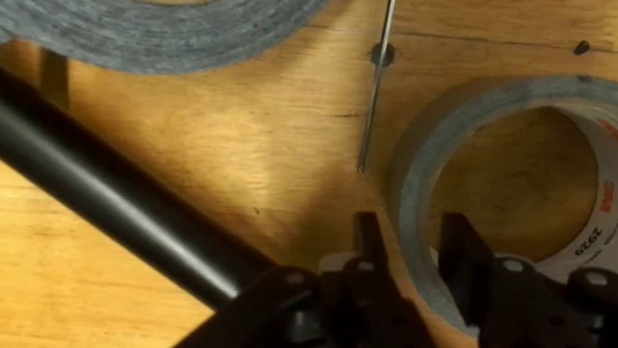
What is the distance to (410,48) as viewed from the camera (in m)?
0.194

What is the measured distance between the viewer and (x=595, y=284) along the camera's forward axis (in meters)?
0.115

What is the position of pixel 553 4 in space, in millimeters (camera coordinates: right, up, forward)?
(94, 65, 186)

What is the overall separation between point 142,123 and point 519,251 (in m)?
0.170

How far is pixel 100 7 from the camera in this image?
0.133 m

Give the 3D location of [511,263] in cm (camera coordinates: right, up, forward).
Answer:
(5.3, -2.4, 12.7)

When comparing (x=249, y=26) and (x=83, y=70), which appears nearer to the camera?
(x=249, y=26)

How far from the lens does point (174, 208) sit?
0.573 feet

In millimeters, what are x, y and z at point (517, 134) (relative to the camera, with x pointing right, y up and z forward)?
(85, 16, 197)

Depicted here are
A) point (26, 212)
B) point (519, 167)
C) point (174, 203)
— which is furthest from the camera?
point (26, 212)

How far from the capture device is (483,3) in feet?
0.618

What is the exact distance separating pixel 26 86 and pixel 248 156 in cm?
8.4

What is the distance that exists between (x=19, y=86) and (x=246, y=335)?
130 millimetres

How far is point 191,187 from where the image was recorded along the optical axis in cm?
21.2

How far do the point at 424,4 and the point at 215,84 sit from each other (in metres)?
0.089

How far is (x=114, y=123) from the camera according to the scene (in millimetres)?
210

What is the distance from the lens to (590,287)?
11.5cm

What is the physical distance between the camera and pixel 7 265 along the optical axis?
226 mm

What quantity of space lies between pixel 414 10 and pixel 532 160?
78 mm

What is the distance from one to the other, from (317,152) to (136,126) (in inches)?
3.05

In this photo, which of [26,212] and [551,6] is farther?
[26,212]

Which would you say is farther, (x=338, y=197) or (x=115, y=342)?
(x=115, y=342)

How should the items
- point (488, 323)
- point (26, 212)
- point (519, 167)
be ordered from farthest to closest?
point (26, 212), point (519, 167), point (488, 323)
